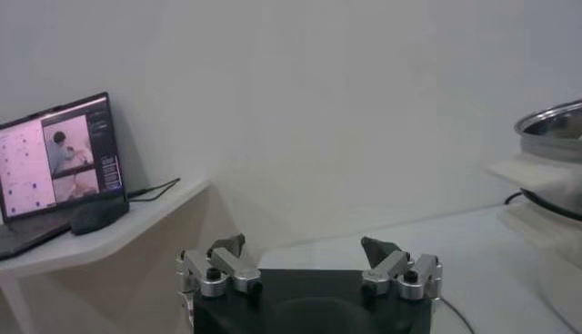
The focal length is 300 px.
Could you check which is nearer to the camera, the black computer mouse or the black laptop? the black computer mouse
